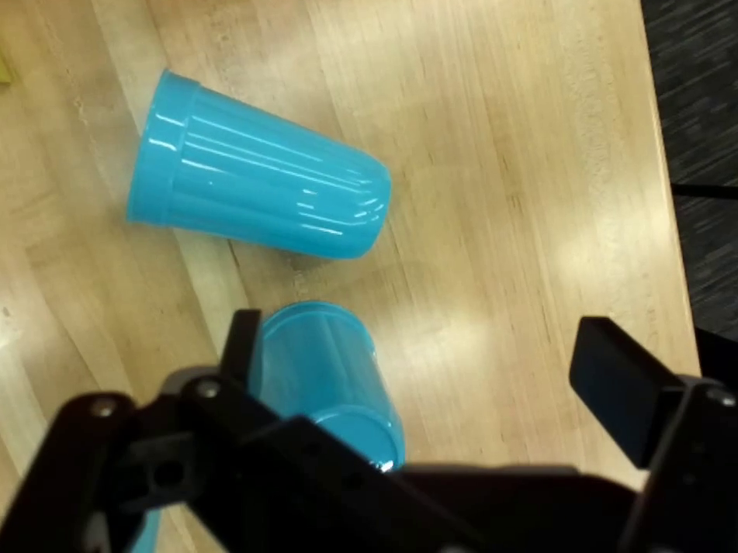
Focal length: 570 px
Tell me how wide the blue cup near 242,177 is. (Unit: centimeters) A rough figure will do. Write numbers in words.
six centimetres
